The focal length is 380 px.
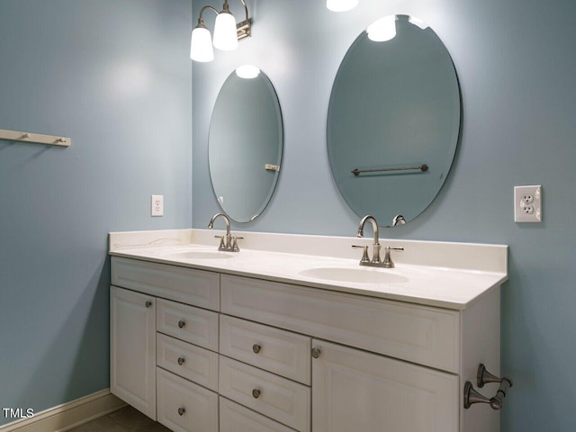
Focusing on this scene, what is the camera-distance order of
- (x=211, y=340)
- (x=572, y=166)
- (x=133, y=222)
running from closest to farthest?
1. (x=572, y=166)
2. (x=211, y=340)
3. (x=133, y=222)

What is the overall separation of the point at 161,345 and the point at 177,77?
1481 mm

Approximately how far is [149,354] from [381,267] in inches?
41.9

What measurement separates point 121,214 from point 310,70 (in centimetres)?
118

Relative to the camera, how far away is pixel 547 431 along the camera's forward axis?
1.17 m

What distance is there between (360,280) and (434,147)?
1.81 feet

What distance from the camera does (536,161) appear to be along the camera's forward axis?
118cm

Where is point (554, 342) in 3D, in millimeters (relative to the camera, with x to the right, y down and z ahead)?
(817, 387, 1158)

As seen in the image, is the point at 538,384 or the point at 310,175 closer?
the point at 538,384

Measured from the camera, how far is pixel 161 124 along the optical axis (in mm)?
2125

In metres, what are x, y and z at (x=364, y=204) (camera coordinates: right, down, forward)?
(0.31, -0.05, 1.55)

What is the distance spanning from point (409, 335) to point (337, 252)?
706mm

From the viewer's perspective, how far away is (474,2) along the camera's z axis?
129 centimetres

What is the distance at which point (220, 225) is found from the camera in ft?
6.95

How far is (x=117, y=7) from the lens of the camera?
6.31 feet

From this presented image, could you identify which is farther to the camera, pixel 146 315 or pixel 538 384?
pixel 146 315

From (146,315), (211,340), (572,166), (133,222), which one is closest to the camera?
(572,166)

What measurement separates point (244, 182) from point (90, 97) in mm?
838

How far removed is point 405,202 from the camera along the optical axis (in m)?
1.44

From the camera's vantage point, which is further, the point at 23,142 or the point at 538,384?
the point at 23,142

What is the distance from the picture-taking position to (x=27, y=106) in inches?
63.6

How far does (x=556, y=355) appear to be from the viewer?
1155 millimetres

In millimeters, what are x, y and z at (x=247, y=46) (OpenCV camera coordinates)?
(-212, -900, 2008)
